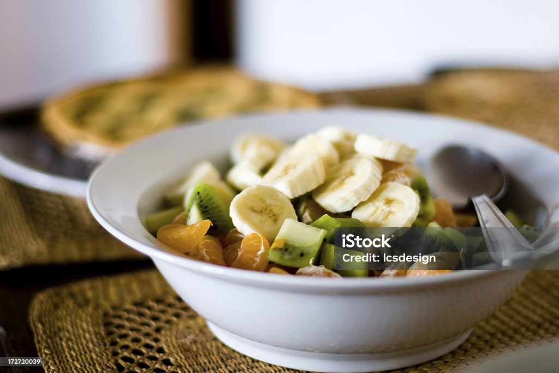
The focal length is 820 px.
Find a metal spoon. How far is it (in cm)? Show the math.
Pixel: (465, 176)
Endpoints: (424, 170), (507, 182)
Size in the image = sqrt((507 - 424)^2 + (182 - 170)^2) = 84 px
Physical size: about 5.0 cm
Distance = focal length * physical size / size in the image = 820 * 5.0 / 84 = 48.8 cm
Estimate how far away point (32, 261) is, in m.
0.50
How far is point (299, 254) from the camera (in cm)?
38.9
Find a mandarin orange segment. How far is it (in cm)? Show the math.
Pixel: (183, 235)
Endpoints: (157, 238), (207, 231)
Size in the image = sqrt((207 - 157)^2 + (238 - 231)^2) = 50 px
Physical size: about 2.5 cm
Distance = focal length * physical size / size in the image = 820 * 2.5 / 50 = 41.0 cm
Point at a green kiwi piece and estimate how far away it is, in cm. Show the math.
Pixel: (296, 244)
Endpoints: (268, 256), (327, 232)
Size in the image = sqrt((327 - 268)^2 + (256 - 232)^2) = 64 px
Physical size: about 3.1 cm
Distance = focal length * physical size / size in the image = 820 * 3.1 / 64 = 39.7 cm
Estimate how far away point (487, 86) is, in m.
0.71
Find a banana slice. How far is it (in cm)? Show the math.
Pixel: (261, 211)
Endpoints: (229, 211), (295, 210)
Size in the image = sqrt((295 - 229)^2 + (211 - 210)^2) = 66 px
Physical size: about 3.3 cm
Distance = focal length * physical size / size in the image = 820 * 3.3 / 66 = 41.0 cm
